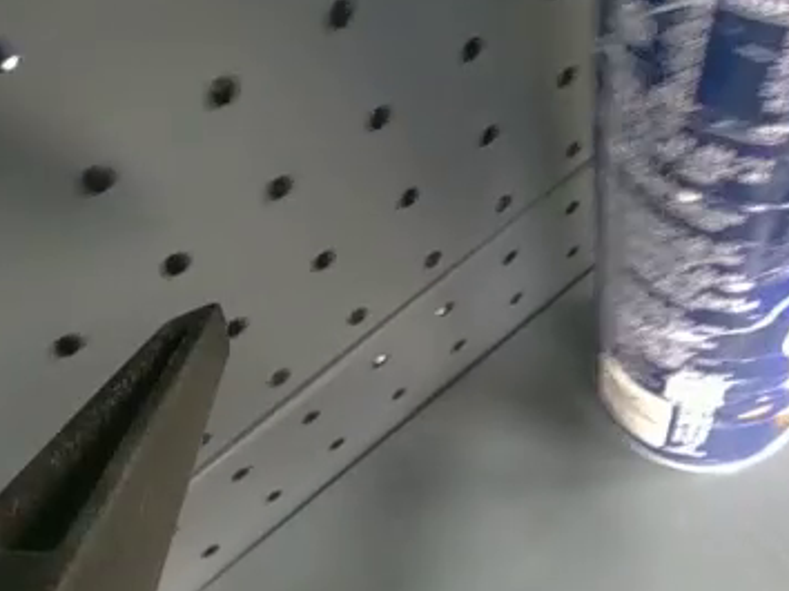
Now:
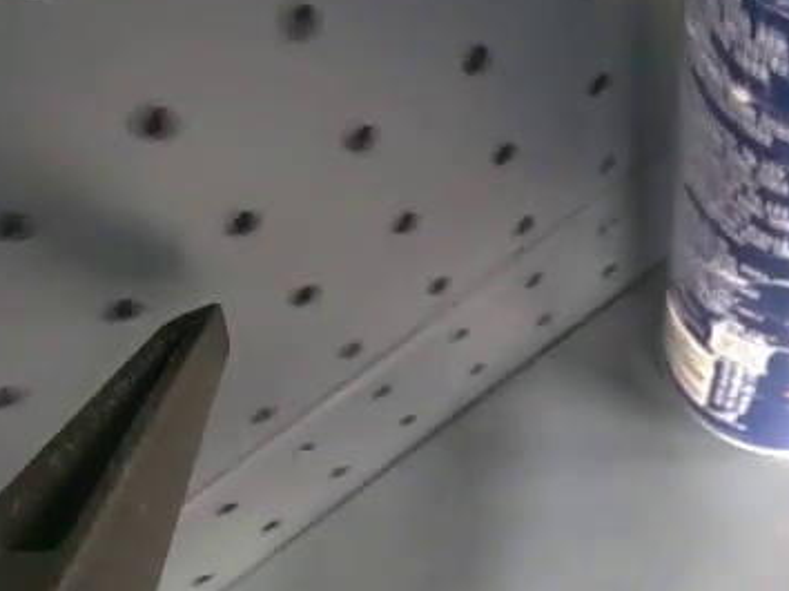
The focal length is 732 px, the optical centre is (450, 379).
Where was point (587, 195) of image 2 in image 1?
[488, 231]
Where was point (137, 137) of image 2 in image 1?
[81, 190]
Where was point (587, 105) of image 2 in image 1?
[480, 154]
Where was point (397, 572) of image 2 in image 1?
[334, 588]
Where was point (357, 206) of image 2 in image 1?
[280, 246]
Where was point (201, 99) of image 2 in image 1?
[138, 157]
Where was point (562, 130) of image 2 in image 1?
[460, 175]
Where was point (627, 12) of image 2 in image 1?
[507, 75]
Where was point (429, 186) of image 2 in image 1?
[343, 227]
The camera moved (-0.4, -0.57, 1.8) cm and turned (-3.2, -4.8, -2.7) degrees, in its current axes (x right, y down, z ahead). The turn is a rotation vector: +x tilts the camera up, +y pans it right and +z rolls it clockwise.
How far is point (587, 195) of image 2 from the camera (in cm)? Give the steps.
In image 1: (488, 231)
Lens distortion: small
Corrected for the turn = (488, 231) rotated by (3.2, 4.8, 2.7) degrees = (559, 190)
Parallax in x = 559 - 587 = -28 px
Pixels from centre = 559 - 450 = 109 px
Depth = (focal length · move right - pixels from centre · move ahead) / parallax = (732 · (-0.4) - 109 · 1.8) / (-28) = (-292.8 - 196.2) / (-28) = -489 / (-28) = 17.5 cm
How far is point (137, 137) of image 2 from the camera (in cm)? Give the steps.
In image 1: (81, 190)
Lens distortion: small
Corrected for the turn = (81, 190) rotated by (3.2, 4.8, 2.7) degrees = (160, 138)
Parallax in x = 160 - 137 = 23 px
Pixels from centre = 160 - 450 = -290 px
Depth = (focal length · move right - pixels from centre · move ahead) / parallax = (732 · (-0.4) - (-290) · 1.8) / 23 = (-292.8 - (-522)) / 23 = 229.2 / 23 = 10.0 cm
